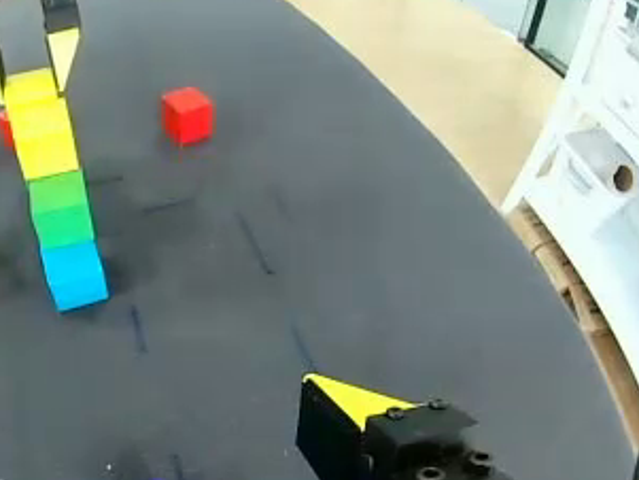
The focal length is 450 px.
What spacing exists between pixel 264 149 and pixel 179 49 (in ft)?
0.62

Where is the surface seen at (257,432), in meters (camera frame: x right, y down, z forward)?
(-0.025, 0.095, 0.208)

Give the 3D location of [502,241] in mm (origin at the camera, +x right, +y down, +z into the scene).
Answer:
(151, 2, 345)

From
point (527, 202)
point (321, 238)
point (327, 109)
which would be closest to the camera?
point (321, 238)

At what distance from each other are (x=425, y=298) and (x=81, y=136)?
0.937 ft

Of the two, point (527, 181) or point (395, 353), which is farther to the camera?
point (527, 181)

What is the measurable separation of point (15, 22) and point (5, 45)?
0.07 metres

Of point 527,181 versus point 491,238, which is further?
point 527,181

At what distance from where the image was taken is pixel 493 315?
294mm

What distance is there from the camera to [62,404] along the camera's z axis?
0.19 metres

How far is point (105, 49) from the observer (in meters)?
0.41

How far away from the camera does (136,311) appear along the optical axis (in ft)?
0.76

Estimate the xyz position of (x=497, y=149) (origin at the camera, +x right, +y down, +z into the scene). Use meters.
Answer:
(0.867, -0.393, 1.971)

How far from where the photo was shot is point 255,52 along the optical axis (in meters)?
0.46

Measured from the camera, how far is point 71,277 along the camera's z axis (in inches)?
8.14

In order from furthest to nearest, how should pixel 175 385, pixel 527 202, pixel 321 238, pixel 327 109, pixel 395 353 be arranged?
pixel 527 202
pixel 327 109
pixel 321 238
pixel 395 353
pixel 175 385

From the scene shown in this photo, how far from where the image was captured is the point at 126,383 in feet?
0.67

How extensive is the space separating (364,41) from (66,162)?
2509mm

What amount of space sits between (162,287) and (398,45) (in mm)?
2596

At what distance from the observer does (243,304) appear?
253 mm

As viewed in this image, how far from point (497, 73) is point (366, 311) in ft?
9.25

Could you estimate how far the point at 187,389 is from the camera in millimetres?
212

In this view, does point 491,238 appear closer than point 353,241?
No
